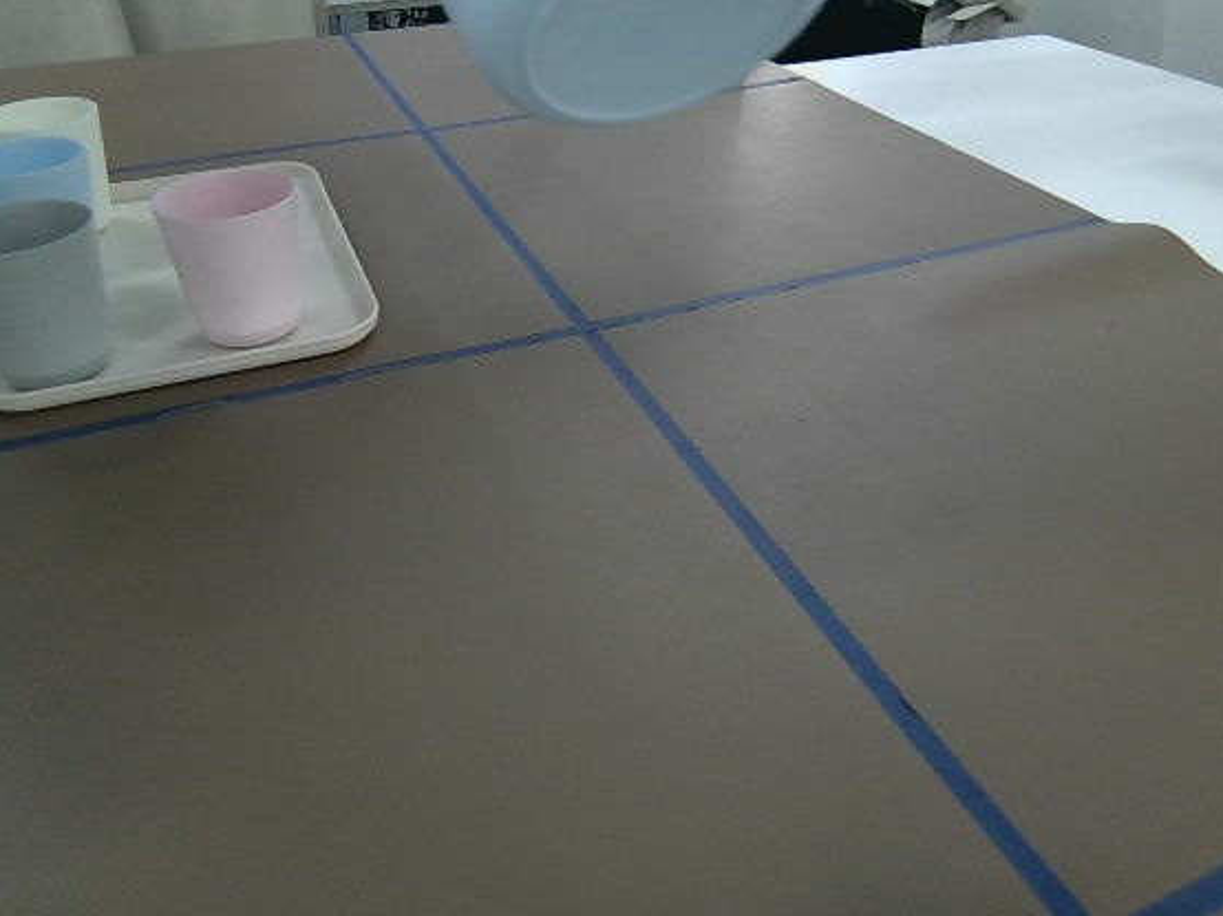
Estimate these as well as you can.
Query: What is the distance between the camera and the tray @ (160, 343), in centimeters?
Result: Estimated at 58.8 cm.
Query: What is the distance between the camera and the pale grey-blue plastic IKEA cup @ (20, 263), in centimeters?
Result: Estimated at 50.0 cm.
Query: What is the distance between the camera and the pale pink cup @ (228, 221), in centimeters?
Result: Estimated at 53.1 cm.
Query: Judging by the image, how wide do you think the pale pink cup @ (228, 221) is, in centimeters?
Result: 6.5 cm, roughly.
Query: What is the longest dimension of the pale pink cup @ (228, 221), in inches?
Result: Approximately 4.0 in.
